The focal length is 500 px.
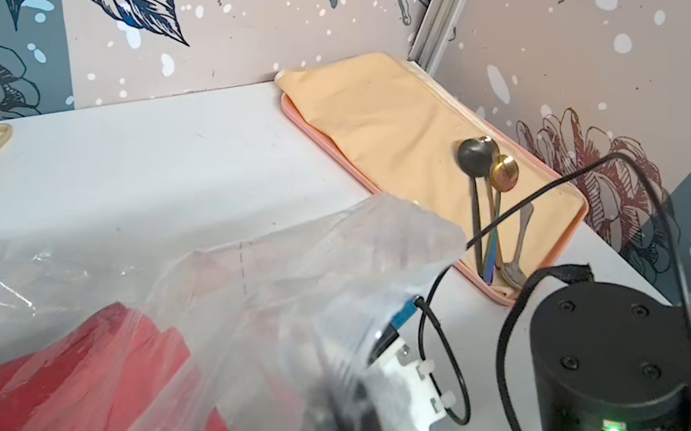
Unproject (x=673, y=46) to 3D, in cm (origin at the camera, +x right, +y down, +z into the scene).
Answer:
(39.8, -19.4, 59.2)

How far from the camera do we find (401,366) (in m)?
0.270

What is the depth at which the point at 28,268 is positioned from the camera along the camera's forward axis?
0.420 meters

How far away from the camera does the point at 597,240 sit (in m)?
0.675

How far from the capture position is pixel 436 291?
53.9cm

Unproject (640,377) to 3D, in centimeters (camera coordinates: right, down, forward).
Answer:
(10.7, 5.3, 19.7)

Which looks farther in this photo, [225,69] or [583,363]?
[225,69]

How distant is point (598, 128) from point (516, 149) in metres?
0.112

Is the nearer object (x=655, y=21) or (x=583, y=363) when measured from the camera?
(x=583, y=363)

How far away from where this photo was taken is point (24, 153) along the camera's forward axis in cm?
48.9

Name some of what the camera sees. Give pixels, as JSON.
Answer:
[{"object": "clear bag", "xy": [58, 275]}]

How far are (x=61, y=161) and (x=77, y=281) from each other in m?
0.139

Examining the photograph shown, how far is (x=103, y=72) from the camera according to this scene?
57.6 centimetres

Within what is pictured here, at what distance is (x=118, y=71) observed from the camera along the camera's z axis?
1.921ft

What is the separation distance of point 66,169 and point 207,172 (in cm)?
13.8

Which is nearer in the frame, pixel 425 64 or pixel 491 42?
pixel 491 42

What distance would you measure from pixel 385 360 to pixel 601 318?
0.341 feet

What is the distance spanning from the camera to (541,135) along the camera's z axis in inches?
30.27
